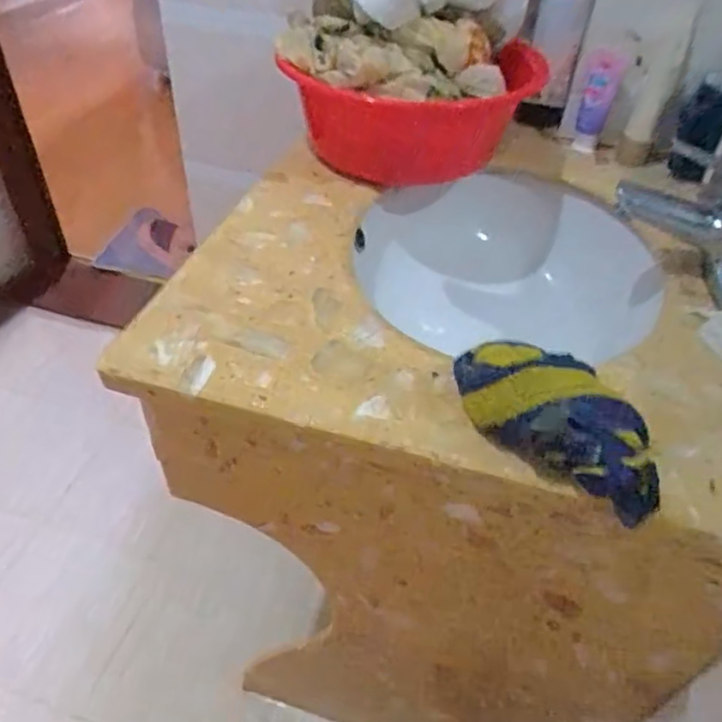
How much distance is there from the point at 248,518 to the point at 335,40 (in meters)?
0.521

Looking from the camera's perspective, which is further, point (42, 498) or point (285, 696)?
point (42, 498)

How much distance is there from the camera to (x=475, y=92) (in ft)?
2.305

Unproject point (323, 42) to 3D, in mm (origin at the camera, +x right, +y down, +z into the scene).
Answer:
(-41, -351, 678)

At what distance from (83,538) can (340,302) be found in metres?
1.050

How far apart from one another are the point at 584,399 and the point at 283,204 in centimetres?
43.3

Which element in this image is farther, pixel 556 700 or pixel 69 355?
pixel 69 355

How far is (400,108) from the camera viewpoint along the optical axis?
0.649m

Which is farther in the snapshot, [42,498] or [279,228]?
[42,498]

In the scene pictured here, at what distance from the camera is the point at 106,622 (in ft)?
3.933

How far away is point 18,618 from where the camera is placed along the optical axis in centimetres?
120.6

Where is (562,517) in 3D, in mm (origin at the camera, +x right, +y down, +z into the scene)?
(158, 123, 482)

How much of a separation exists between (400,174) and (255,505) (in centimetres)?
45.3

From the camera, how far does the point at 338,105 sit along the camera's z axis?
686 millimetres

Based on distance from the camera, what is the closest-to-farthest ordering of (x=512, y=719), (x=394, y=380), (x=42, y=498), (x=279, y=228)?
(x=394, y=380) < (x=279, y=228) < (x=512, y=719) < (x=42, y=498)

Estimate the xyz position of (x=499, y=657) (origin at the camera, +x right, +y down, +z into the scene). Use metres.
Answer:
(0.160, 0.342, 0.701)

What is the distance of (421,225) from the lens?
0.818m

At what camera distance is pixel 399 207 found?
2.592ft

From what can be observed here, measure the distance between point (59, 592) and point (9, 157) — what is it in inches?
41.65

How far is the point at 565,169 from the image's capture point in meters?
0.811

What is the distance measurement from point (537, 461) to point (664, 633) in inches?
10.99

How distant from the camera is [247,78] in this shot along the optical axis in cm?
114.3

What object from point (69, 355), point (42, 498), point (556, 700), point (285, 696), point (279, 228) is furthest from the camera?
point (69, 355)
